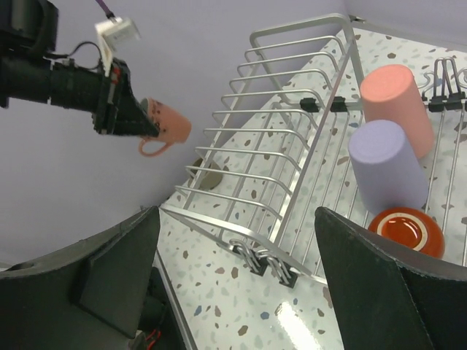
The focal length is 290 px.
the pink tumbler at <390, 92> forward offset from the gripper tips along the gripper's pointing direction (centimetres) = 21.5
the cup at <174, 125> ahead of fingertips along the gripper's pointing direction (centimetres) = 30.9
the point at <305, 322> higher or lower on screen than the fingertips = lower
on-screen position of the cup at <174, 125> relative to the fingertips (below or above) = above
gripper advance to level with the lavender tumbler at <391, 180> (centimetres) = 12.6
